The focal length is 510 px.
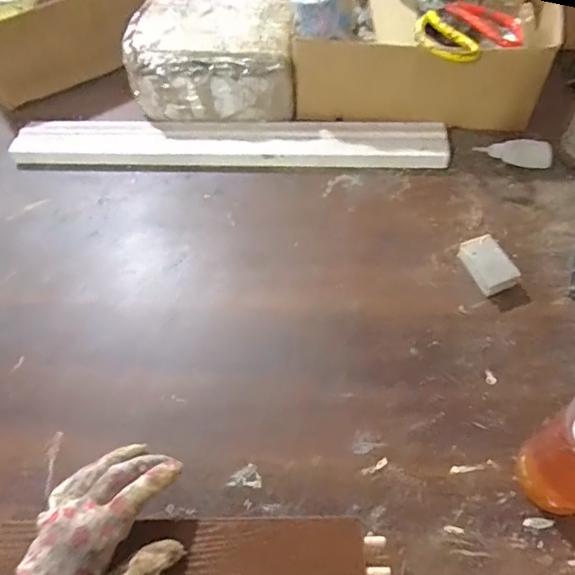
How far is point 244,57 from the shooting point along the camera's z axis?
635 millimetres

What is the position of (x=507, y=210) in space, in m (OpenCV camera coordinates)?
(0.256, -0.090, 0.601)

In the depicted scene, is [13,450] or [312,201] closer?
[13,450]

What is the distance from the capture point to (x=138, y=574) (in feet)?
1.15

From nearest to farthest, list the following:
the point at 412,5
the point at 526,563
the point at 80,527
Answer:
the point at 80,527, the point at 526,563, the point at 412,5

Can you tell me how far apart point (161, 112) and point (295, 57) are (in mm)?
196

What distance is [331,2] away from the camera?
1.906 ft

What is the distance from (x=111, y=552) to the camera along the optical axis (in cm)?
34.8

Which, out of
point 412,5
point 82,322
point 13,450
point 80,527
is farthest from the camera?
point 412,5

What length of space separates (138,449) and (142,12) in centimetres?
56.8

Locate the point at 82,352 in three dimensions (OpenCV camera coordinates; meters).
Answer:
(-0.221, 0.070, 0.551)

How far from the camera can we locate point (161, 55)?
0.64 metres

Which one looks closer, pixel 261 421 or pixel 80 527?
pixel 80 527

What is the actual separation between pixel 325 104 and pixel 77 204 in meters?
0.35

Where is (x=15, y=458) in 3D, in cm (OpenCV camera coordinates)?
(-25.8, 16.2, 48.4)

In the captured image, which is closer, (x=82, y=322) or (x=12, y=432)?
(x=12, y=432)

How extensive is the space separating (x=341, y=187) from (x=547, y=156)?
24.9 cm

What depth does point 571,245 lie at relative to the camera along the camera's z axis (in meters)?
0.57

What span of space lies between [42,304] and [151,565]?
0.34m

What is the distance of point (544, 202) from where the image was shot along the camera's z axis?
603 mm

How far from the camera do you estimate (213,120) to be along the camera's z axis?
697 millimetres

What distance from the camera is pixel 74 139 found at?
689 mm

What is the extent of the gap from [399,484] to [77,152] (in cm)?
56.9
